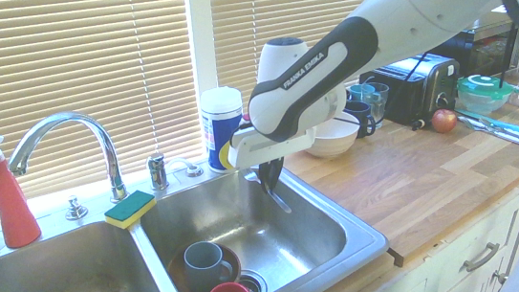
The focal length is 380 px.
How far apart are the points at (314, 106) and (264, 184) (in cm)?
30.6
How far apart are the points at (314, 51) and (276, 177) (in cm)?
39.8
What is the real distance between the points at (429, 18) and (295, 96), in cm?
19.5
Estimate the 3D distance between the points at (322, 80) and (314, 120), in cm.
12.2
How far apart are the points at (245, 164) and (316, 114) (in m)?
0.211
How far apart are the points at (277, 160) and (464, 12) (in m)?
0.479
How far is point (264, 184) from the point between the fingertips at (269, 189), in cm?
1.9
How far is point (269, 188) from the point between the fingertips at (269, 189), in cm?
2.0
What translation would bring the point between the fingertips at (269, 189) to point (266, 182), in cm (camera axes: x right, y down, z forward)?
-0.8, -2.0, -2.4
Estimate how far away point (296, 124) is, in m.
0.583
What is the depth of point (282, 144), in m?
0.784
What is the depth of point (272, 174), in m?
0.824
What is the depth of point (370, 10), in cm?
46.4
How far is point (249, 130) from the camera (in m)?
0.741
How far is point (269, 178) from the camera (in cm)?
82.3
